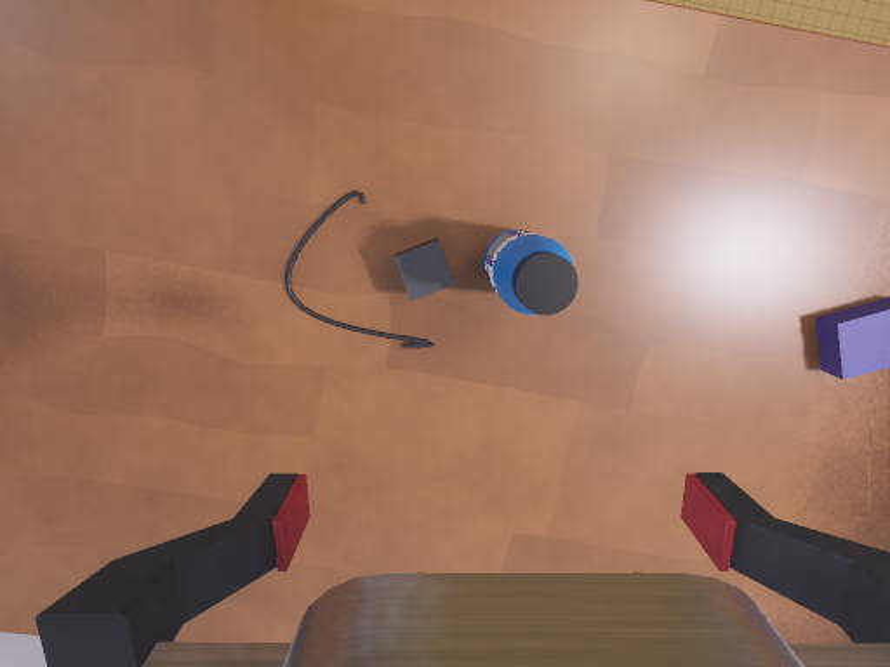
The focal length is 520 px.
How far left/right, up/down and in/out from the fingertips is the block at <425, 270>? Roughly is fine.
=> To get to the block at <425, 270>: 3 cm to the left, 4 cm up and 19 cm forward.
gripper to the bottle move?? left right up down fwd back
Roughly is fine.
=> You'd move 3 cm to the right, 4 cm up and 12 cm forward.
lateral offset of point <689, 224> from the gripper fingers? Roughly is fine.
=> Best guess: 15 cm to the right.
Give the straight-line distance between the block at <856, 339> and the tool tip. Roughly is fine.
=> About 33 cm.
